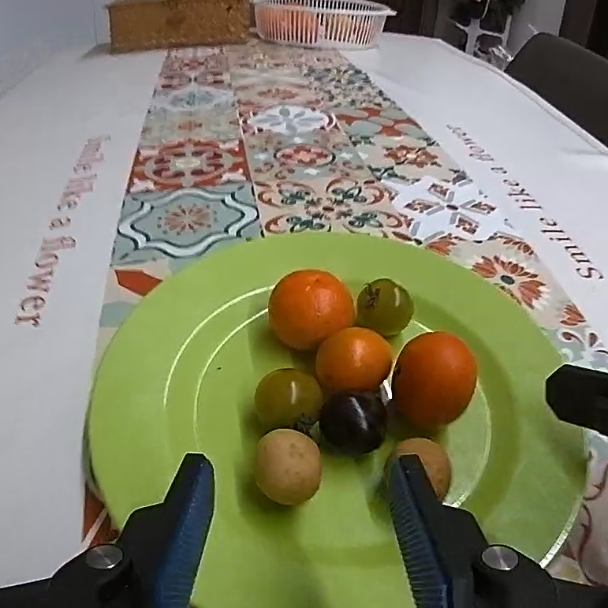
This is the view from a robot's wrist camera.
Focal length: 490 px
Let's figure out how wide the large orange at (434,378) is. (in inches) 1.3 in.
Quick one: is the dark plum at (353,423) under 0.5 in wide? No.
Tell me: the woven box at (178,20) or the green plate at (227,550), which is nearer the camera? The green plate.
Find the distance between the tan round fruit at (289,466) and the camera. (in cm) 16.4 cm.
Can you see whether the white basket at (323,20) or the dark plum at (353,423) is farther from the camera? The white basket.
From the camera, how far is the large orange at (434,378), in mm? 174 mm.
